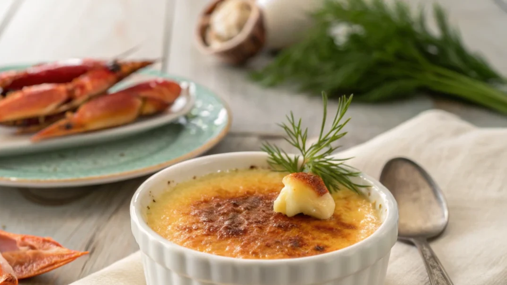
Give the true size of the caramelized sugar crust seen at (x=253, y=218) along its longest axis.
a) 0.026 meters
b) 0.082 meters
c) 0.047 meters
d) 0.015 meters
b)
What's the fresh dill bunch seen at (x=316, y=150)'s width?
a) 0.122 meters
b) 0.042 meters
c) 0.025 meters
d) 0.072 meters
b)
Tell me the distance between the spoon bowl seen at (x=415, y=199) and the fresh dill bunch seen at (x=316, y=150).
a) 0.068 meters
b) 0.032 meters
a)
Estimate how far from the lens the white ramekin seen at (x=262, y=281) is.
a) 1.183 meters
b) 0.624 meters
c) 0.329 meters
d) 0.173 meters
c)
